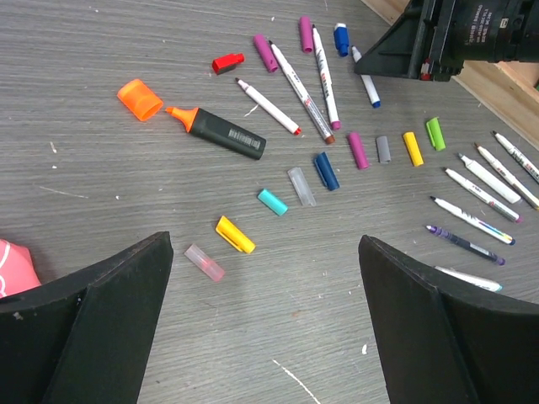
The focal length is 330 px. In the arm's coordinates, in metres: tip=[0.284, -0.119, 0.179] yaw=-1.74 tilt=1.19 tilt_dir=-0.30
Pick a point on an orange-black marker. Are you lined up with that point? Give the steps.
Orange-black marker: at (200, 124)
Where the gripper would land if lowered vertically: (209, 269)
Error right in the image ≈ -0.018 m
Error up in the image ≈ 0.132 m
Image right, in the arm's axes = (cos(yaw), sin(yaw)) = (cos(-1.74), sin(-1.74)) = (-0.168, -0.986)
Image up, in the arm's axes = (-sin(yaw), cos(yaw)) = (0.986, -0.168)
Move = error right · image right + error up · image up = -0.018 · (-0.168, -0.986) + 0.132 · (0.986, -0.168) = (0.133, -0.004) m
Goal = tip + move = (0.284, -0.119) + (0.133, -0.004) = (0.417, -0.123) m
Length of the move = √(0.133² + (-0.004)²) = 0.133 m
Lined up (within 0.02 m)? 0.133 ≥ 0.02, so no
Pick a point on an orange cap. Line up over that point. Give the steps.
Orange cap: at (136, 94)
Where the gripper would land if lowered vertically: (209, 269)
Error right in the image ≈ -0.078 m
Error up in the image ≈ 0.151 m
Image right, in the arm's axes = (cos(yaw), sin(yaw)) = (cos(-1.74), sin(-1.74)) = (-0.168, -0.986)
Image up, in the arm's axes = (-sin(yaw), cos(yaw)) = (0.986, -0.168)
Move = error right · image right + error up · image up = -0.078 · (-0.168, -0.986) + 0.151 · (0.986, -0.168) = (0.162, 0.052) m
Goal = tip + move = (0.284, -0.119) + (0.162, 0.052) = (0.446, -0.067) m
Length of the move = √(0.162² + 0.052²) = 0.170 m
Lined up before the move (within 0.02 m)? 0.170 ≥ 0.02, so no
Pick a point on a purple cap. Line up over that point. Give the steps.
Purple cap: at (263, 46)
Where the gripper would land if lowered vertically: (209, 269)
Error right in the image ≈ 0.041 m
Error up in the image ≈ 0.238 m
Image right, in the arm's axes = (cos(yaw), sin(yaw)) = (cos(-1.74), sin(-1.74)) = (-0.168, -0.986)
Image up, in the arm's axes = (-sin(yaw), cos(yaw)) = (0.986, -0.168)
Move = error right · image right + error up · image up = 0.041 · (-0.168, -0.986) + 0.238 · (0.986, -0.168) = (0.228, -0.080) m
Goal = tip + move = (0.284, -0.119) + (0.228, -0.080) = (0.512, -0.199) m
Length of the move = √(0.228² + (-0.080)²) = 0.242 m
Lined up before the move (within 0.02 m)? 0.242 ≥ 0.02, so no
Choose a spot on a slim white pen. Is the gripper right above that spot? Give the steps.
Slim white pen: at (367, 80)
Where the gripper would land if lowered vertically: (209, 269)
Error right in the image ≈ 0.176 m
Error up in the image ≈ 0.232 m
Image right, in the arm's axes = (cos(yaw), sin(yaw)) = (cos(-1.74), sin(-1.74)) = (-0.168, -0.986)
Image up, in the arm's axes = (-sin(yaw), cos(yaw)) = (0.986, -0.168)
Move = error right · image right + error up · image up = 0.176 · (-0.168, -0.986) + 0.232 · (0.986, -0.168) = (0.199, -0.213) m
Goal = tip + move = (0.284, -0.119) + (0.199, -0.213) = (0.483, -0.332) m
Length of the move = √(0.199² + (-0.213)²) = 0.291 m
Lined up (within 0.02 m)? 0.291 ≥ 0.02, so no
